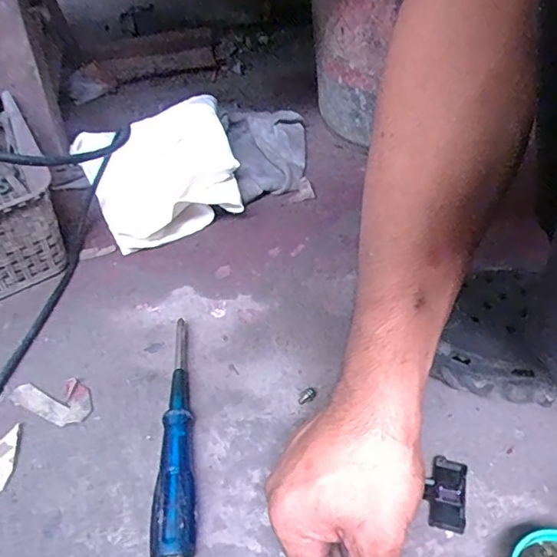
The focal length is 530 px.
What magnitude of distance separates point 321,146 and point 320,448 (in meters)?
0.469

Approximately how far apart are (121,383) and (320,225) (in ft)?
0.838

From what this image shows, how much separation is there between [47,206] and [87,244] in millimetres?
81

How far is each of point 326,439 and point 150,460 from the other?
0.156 m

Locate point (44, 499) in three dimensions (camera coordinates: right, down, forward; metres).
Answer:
(-0.160, 0.152, 0.363)

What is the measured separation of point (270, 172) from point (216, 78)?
28.8 cm

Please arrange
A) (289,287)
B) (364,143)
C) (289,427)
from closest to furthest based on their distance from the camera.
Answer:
1. (289,427)
2. (289,287)
3. (364,143)

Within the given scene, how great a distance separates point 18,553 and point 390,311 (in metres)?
0.282

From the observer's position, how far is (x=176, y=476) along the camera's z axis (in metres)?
0.342

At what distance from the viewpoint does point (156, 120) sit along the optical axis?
2.010 feet

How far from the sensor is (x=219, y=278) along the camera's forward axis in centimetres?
50.5

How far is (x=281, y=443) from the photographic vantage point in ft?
1.249

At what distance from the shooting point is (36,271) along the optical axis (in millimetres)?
502

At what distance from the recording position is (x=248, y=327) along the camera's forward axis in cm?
46.1

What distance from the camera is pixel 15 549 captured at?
0.340 m

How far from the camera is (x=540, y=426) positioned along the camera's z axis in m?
0.384

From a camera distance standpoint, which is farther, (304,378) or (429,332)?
(304,378)

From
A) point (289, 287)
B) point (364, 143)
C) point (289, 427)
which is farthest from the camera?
point (364, 143)

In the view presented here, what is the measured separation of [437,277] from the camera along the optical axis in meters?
0.279

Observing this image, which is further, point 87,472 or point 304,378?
point 304,378

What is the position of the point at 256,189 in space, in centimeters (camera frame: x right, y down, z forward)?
(-2.4, -9.8, 58.4)

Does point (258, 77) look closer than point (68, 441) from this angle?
No

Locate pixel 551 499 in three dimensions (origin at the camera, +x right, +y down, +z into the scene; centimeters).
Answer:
(17.8, 14.4, 34.6)
